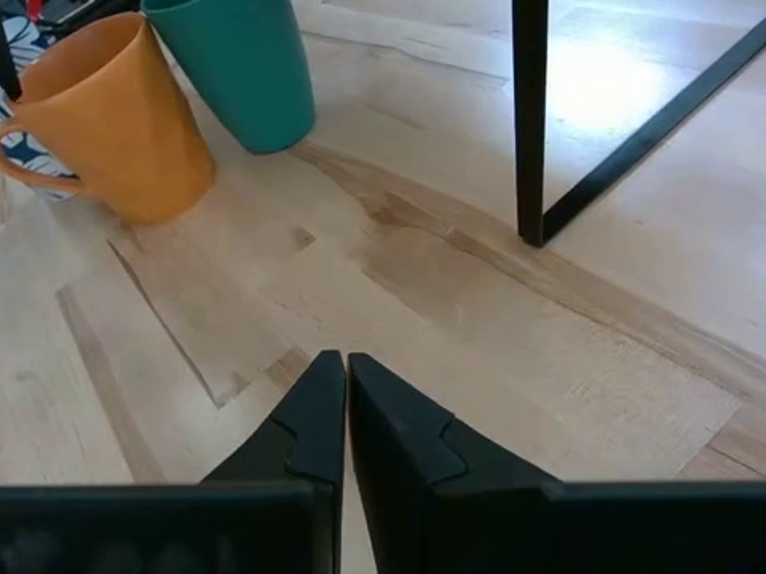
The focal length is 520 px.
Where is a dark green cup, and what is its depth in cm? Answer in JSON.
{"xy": [233, 40], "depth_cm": 26.8}
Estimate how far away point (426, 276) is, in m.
0.228
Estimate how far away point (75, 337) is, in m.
0.287
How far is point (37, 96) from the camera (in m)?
0.300
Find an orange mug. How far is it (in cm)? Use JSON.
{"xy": [102, 106], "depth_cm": 26.0}
